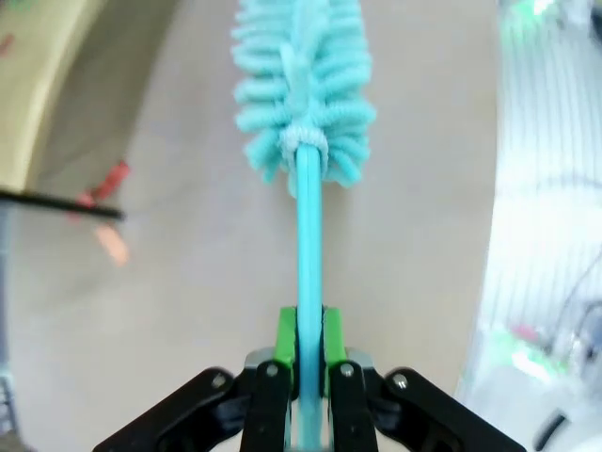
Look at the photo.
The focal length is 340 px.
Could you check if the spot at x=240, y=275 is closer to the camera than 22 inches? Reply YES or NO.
YES

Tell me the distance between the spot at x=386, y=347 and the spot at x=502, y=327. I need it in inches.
about 10.3 inches

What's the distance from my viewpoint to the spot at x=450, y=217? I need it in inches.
about 13.1 inches

